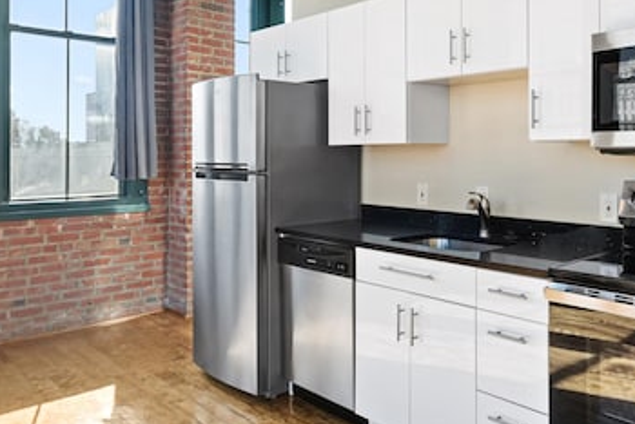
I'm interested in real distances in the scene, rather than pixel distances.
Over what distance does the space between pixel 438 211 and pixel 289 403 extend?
4.47 ft

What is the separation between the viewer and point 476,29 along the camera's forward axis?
2699mm

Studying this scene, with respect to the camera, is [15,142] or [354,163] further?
[15,142]

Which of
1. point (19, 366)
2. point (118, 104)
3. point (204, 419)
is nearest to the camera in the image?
point (204, 419)

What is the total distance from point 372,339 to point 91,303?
10.1ft

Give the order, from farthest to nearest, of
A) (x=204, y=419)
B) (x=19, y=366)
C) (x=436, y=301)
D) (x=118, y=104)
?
(x=118, y=104) → (x=19, y=366) → (x=204, y=419) → (x=436, y=301)

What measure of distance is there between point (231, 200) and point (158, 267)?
2178 millimetres

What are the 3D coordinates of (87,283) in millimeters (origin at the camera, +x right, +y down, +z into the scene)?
(-1789, 559, 5201)

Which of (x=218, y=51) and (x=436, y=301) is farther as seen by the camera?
(x=218, y=51)

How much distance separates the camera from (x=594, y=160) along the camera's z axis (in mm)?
2620

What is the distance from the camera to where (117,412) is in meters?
3.49

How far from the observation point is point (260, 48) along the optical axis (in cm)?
419

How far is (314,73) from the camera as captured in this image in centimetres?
372

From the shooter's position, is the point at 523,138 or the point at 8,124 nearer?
the point at 523,138

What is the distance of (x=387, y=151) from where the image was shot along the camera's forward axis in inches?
149

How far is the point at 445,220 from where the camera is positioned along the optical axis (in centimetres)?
340

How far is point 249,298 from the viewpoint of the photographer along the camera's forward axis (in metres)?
3.56

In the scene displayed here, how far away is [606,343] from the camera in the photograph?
193cm

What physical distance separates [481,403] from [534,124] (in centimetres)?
117

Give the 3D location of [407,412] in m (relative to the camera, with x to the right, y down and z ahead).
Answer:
(0.41, 0.90, 2.78)

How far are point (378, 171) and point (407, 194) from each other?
0.30 m

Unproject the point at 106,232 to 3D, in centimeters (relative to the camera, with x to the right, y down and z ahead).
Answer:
(-168, 16, 527)

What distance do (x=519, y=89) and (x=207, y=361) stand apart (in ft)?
8.01
